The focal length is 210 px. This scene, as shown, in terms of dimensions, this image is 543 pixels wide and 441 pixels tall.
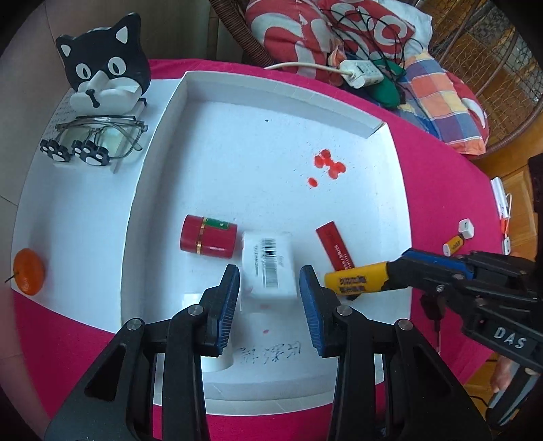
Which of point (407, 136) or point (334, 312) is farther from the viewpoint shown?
point (407, 136)

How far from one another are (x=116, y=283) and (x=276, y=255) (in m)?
0.141

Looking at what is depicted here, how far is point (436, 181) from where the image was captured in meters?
0.282

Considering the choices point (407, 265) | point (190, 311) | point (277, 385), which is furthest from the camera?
point (277, 385)

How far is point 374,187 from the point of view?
233 mm

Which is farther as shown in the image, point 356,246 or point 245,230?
point 356,246

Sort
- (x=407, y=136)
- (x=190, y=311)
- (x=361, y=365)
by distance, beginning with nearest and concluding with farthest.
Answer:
(x=361, y=365) → (x=190, y=311) → (x=407, y=136)

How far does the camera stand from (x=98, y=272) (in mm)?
137

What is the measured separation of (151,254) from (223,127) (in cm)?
14.4

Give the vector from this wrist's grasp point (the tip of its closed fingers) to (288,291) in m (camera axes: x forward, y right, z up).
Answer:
(0.006, 0.014, -0.013)

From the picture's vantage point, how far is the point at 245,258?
0.142 metres

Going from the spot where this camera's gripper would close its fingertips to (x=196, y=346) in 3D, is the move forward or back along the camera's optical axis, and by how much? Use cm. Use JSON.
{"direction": "back", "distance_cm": 6.8}

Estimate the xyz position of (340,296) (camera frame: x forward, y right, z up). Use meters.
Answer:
(0.183, 0.068, -0.072)

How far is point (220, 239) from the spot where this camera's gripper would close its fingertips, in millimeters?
44

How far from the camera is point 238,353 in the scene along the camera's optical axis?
0.501 ft

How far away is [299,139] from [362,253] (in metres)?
0.143

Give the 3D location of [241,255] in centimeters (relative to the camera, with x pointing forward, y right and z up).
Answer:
(17.3, -2.3, -2.9)

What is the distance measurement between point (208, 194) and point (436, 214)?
0.342m

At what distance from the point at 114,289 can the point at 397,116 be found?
0.481 m

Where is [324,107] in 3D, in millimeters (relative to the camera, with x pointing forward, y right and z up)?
(214, 65, 135)

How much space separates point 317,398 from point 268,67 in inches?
15.63

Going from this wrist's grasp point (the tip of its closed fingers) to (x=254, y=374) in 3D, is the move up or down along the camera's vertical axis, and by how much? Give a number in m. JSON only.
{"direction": "down", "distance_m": 0.102}

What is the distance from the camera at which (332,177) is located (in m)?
0.218

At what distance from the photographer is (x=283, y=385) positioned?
0.151 meters

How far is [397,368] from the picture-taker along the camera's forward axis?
48 millimetres

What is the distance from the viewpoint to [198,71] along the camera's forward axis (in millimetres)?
164

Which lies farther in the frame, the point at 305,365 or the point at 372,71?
the point at 372,71
